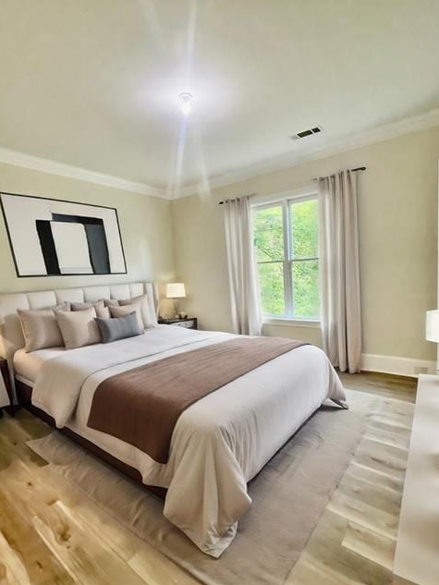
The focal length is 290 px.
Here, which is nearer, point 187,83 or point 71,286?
point 187,83

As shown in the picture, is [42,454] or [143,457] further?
[42,454]

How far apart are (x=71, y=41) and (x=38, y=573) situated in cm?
288

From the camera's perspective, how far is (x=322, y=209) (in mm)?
3705

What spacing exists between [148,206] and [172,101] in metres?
2.48

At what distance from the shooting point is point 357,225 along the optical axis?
3.49 metres

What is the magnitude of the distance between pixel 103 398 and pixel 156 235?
3.45 meters

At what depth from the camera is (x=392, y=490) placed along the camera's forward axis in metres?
1.77

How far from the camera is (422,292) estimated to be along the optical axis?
321cm

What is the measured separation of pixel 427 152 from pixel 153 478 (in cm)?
381

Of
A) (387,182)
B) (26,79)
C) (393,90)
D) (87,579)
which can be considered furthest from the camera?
(387,182)

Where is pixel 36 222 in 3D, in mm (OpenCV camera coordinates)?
(-2186, -838, 3445)

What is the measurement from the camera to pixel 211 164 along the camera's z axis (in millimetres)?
4008

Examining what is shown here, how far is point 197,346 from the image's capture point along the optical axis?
2.92 metres

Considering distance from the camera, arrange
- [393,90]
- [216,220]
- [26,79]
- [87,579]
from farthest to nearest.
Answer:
[216,220], [393,90], [26,79], [87,579]

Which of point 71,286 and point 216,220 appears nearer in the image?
point 71,286

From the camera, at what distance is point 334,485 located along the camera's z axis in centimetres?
182

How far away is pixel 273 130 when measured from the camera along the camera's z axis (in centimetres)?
315

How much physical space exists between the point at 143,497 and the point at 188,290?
365 cm

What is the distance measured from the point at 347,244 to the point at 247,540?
3.06 m

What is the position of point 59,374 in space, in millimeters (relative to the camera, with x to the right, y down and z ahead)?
(-1310, 671, 2365)

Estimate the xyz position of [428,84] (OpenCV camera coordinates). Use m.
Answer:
(1.73, -1.73, 2.48)

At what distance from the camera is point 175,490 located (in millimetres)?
1489
